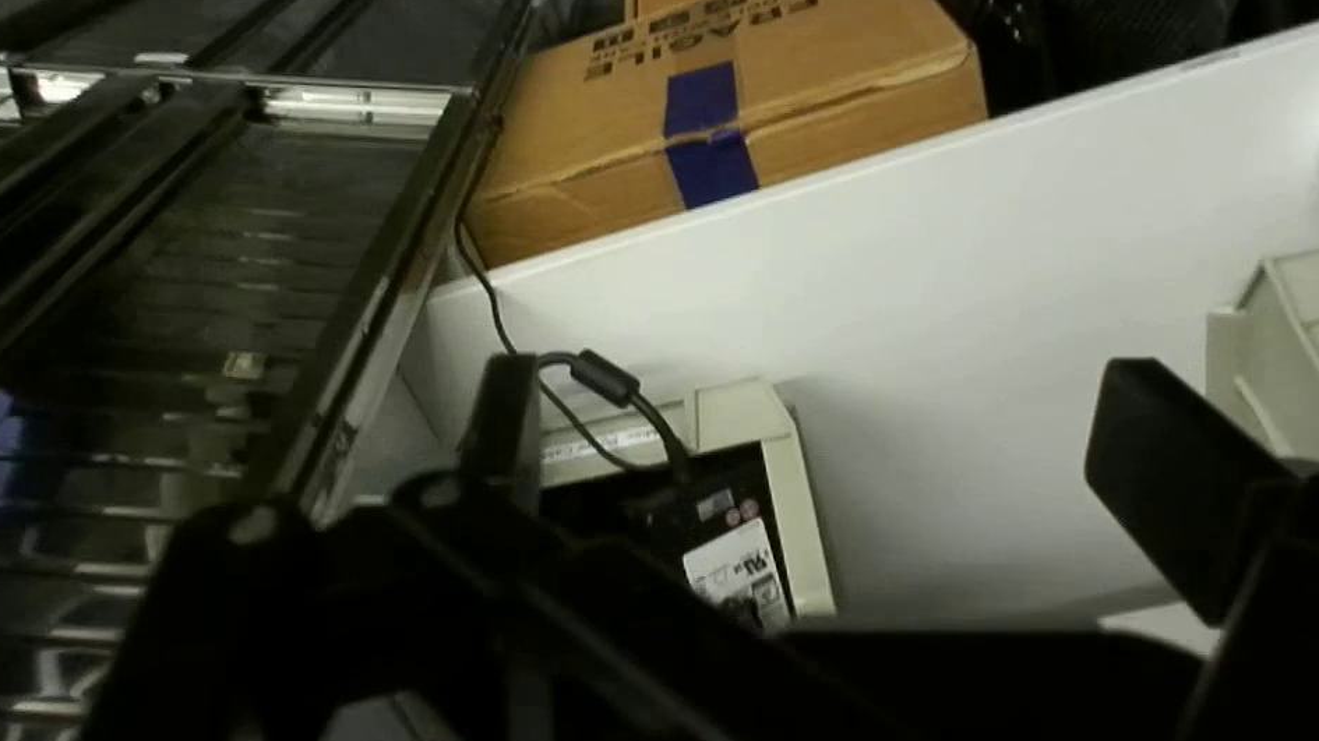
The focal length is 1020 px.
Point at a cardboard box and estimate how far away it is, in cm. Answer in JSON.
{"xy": [786, 77], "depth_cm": 65.4}
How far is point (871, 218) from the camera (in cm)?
56.8
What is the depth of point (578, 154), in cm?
69.6
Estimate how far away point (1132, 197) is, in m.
0.553
